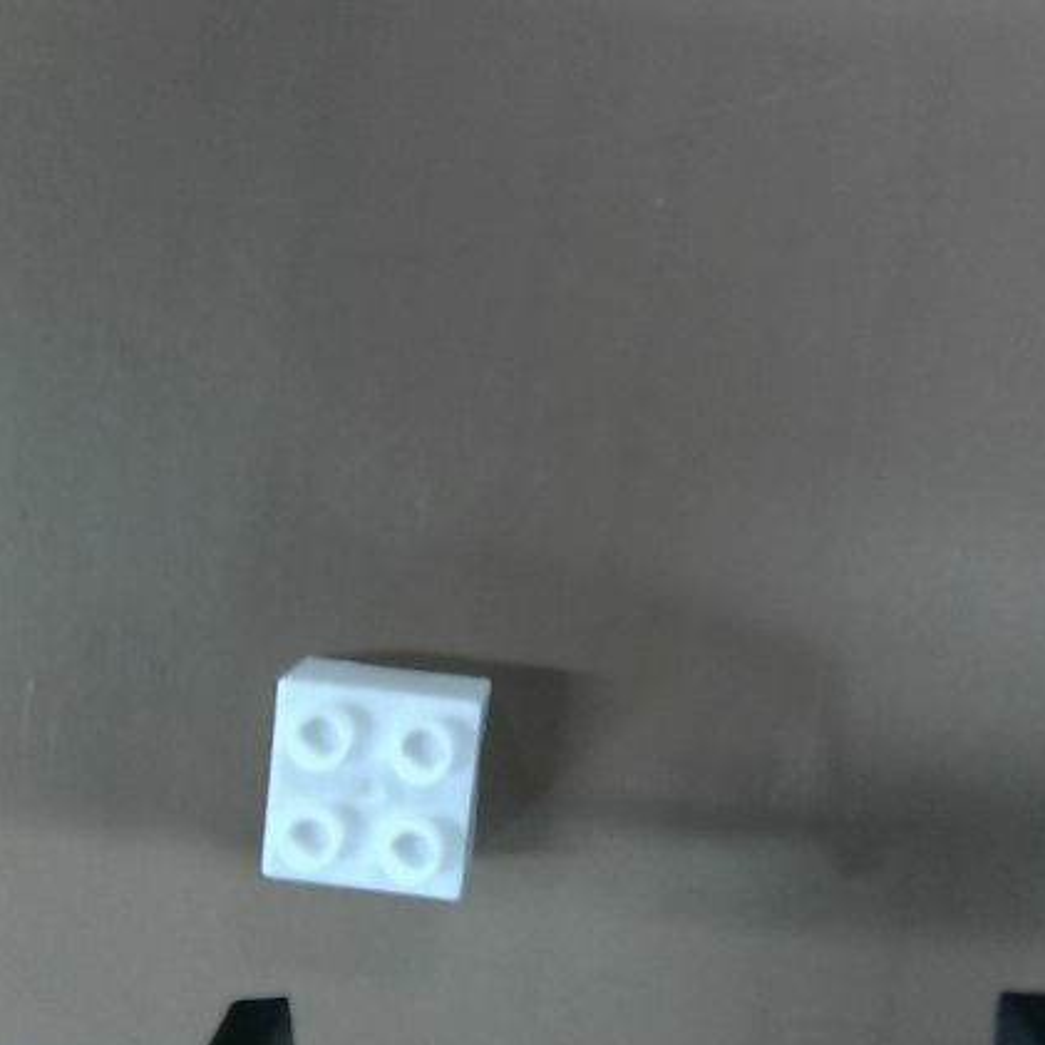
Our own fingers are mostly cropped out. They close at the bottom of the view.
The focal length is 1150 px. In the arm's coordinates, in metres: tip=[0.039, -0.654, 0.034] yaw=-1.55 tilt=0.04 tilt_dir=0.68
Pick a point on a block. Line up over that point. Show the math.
Block: pixel (373, 743)
Going straight down, the gripper lands at: (639, 910)
Offset right in the image ≈ -0.041 m
Offset up in the image ≈ 0.034 m
Image right, in the arm's axes = (cos(yaw), sin(yaw)) = (cos(-1.55), sin(-1.55)) = (0.021, -1.000)
Image up, in the arm's axes = (-sin(yaw), cos(yaw)) = (1.000, 0.021)
Move = offset right · image right + offset up · image up = -0.041 · (0.021, -1.000) + 0.034 · (1.000, 0.021) = (0.033, 0.042) m
Target = tip + move = (0.039, -0.654) + (0.033, 0.042) = (0.072, -0.612) m
Length of the move = √(0.033² + 0.042²) = 0.053 m
Lined up before moving (within 0.02 m)? 0.053 ≥ 0.02, so no
